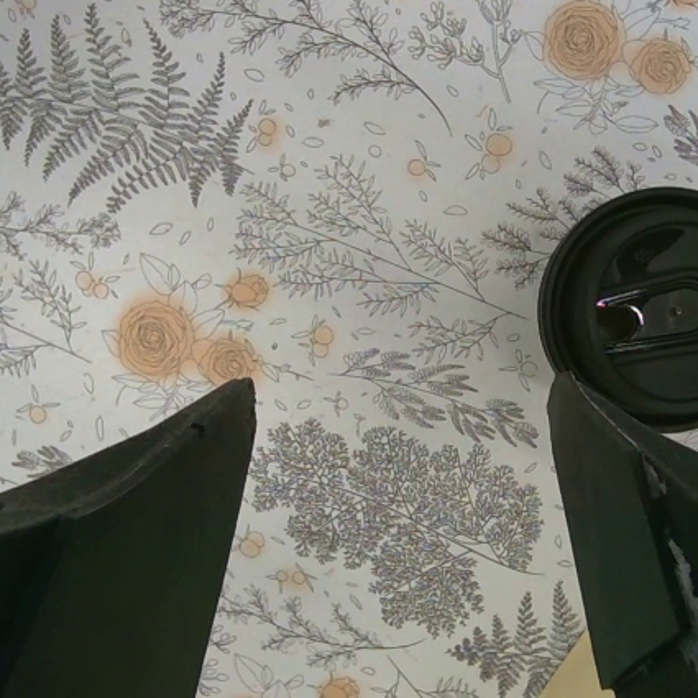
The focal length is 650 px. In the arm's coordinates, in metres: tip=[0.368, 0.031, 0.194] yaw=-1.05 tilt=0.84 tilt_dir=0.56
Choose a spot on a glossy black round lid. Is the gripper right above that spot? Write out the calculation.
Glossy black round lid: pixel (664, 288)
Spot straight below the gripper: (420, 336)
Error right in the picture ≈ 0.086 m
Error up in the picture ≈ 0.025 m
Picture right, in the arm's axes = (cos(yaw), sin(yaw)) = (cos(-1.05), sin(-1.05)) = (0.498, -0.867)
Picture up, in the arm's axes = (-sin(yaw), cos(yaw)) = (0.867, 0.498)
Move = error right × picture right + error up × picture up = 0.086 × (0.498, -0.867) + 0.025 × (0.867, 0.498) = (0.065, -0.062) m
New position = tip + move = (0.368, 0.031) + (0.065, -0.062) = (0.433, -0.031) m
Length of the move = √(0.065² + (-0.062)²) = 0.090 m
Lined up (within 0.02 m)? 0.090 ≥ 0.02, so no
